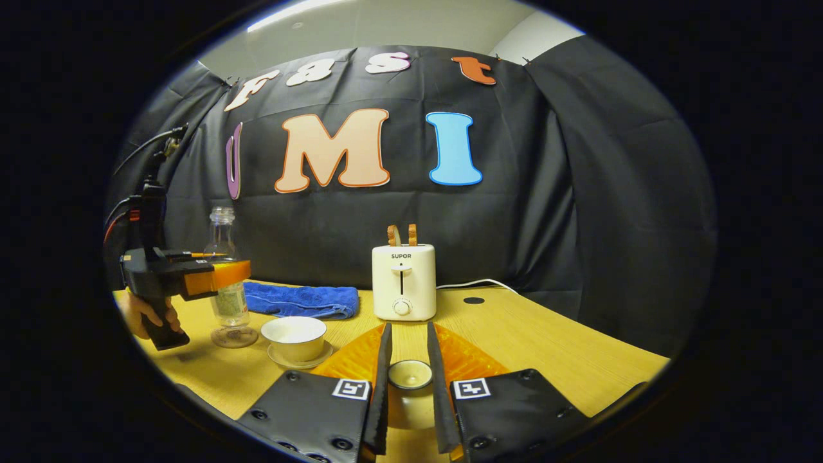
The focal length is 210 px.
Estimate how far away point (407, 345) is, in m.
0.29
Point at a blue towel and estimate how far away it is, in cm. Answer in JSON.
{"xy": [307, 301], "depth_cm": 42.4}
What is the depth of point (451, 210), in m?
0.62
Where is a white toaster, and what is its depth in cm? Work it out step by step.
Location: (404, 281)
Edges: (372, 282), (435, 282)
Span in the image = 435 - 372 = 63 px
Physical span: about 12.7 cm
Depth = focal length * physical span / span in the image = 210 * 12.7 / 63 = 42.3 cm
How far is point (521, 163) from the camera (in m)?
0.60
